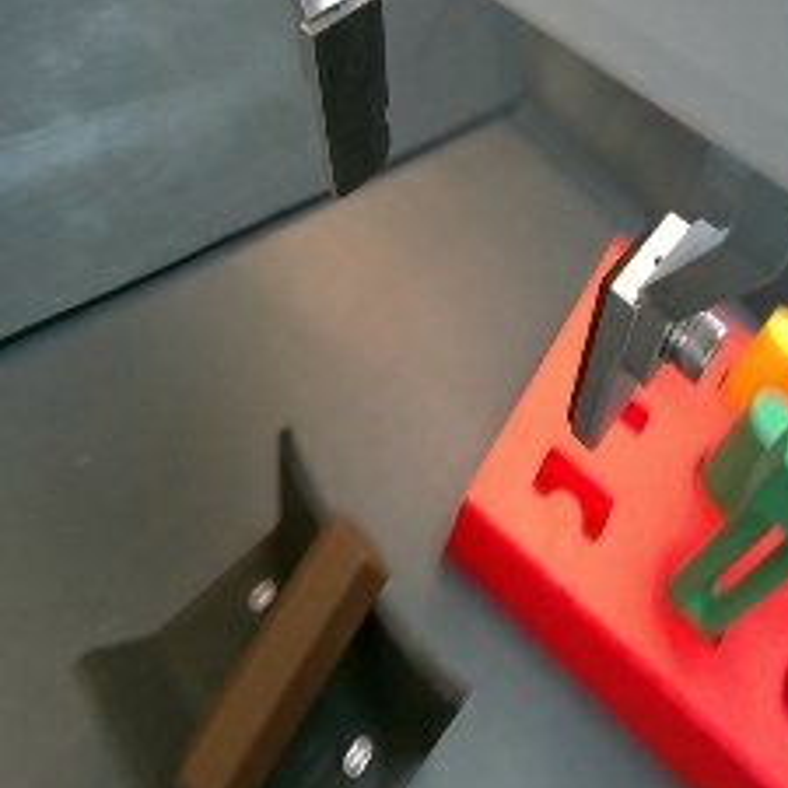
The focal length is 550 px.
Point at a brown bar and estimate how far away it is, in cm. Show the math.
Position in the image: (341, 579)
Opposite edges: (246, 655), (312, 695)
Span in the image = √((312 - 246)² + (695 - 655)²) = 77 px
True span ≈ 2.9 cm
Depth = focal length × true span / span in the image = 550 × 2.9 / 77 = 20.7 cm
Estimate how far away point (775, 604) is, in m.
0.299
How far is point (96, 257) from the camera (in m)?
0.344
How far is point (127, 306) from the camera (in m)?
0.354
